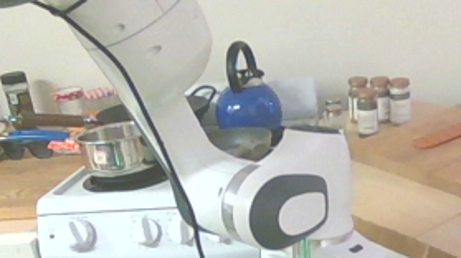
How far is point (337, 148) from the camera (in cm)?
76.5
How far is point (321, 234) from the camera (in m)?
0.779
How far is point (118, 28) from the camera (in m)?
0.535
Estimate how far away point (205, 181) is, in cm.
74.9
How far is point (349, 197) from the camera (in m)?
0.790
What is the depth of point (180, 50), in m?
0.562
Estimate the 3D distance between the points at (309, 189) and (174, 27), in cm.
23.8
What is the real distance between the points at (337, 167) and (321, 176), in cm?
3.3
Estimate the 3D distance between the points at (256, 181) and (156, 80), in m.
0.174
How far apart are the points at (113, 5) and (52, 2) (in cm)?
5.3
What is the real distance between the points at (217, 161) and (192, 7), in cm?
24.1
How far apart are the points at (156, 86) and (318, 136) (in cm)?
22.5
